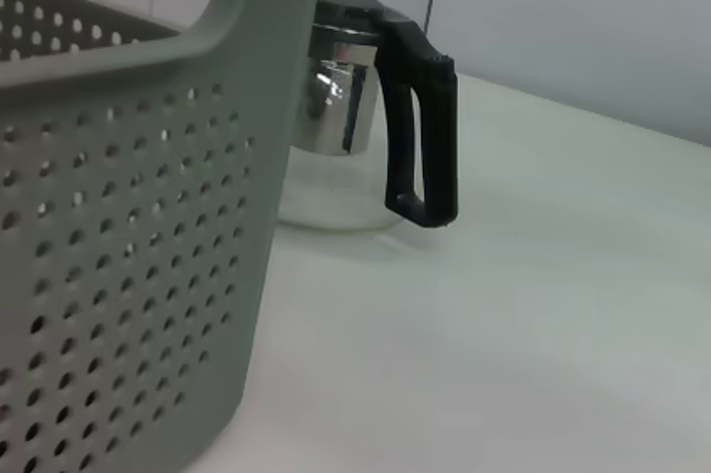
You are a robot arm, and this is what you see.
Operator: What would a ruler say the black handle is, lengthwise?
(A) 58 millimetres
(B) 201 millimetres
(C) 108 millimetres
(D) 376 millimetres
Robot: (C) 108 millimetres
